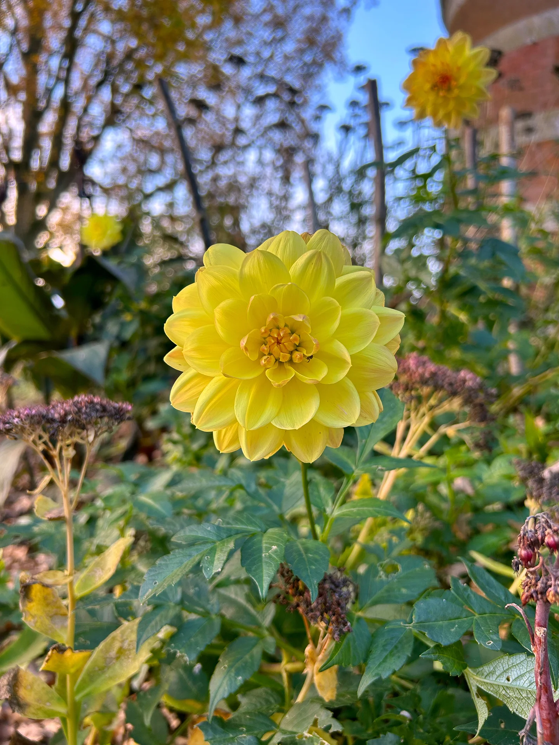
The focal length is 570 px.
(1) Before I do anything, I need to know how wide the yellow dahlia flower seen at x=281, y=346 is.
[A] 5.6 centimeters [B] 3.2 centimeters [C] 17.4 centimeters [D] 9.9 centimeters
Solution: [D] 9.9 centimeters
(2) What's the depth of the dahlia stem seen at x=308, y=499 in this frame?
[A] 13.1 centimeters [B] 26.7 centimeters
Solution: [B] 26.7 centimeters
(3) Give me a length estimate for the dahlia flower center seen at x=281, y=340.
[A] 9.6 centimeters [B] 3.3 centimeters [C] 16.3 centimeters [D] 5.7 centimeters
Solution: [B] 3.3 centimeters
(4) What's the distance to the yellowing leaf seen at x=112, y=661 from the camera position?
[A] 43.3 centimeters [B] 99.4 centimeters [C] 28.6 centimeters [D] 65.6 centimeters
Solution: [C] 28.6 centimeters
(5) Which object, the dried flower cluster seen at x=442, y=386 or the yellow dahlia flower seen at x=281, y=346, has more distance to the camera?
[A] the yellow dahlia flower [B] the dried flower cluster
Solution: [B] the dried flower cluster
